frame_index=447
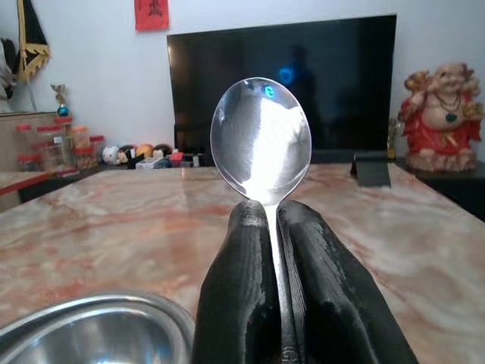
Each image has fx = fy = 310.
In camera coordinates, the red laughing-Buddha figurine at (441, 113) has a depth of 131.8cm.
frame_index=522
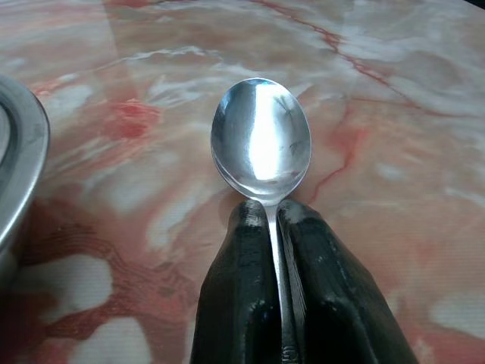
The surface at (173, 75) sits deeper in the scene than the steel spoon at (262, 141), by 9.8cm.
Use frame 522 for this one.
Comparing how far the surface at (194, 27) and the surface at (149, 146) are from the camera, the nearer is the surface at (149, 146).
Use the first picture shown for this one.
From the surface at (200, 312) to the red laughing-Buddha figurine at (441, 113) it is 155.6cm.
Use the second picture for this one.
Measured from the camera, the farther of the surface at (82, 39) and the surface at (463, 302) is the surface at (82, 39).
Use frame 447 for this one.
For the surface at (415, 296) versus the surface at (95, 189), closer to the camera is the surface at (415, 296).
